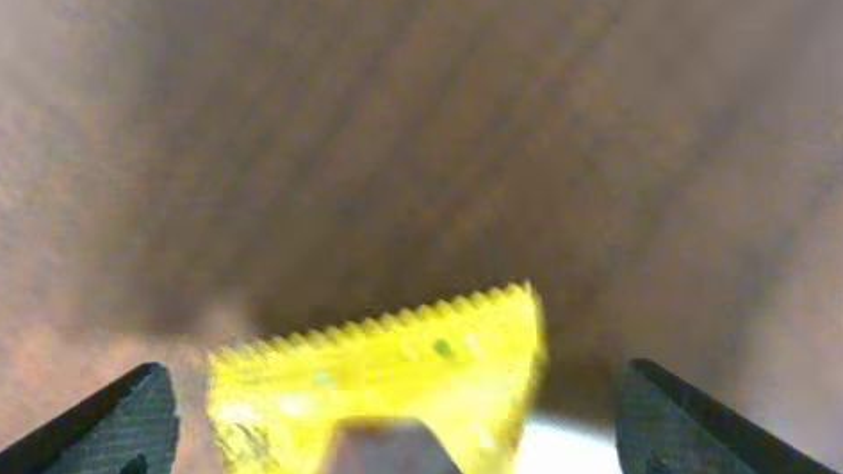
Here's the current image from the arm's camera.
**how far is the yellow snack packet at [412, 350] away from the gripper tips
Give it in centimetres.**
roughly 1.1 centimetres

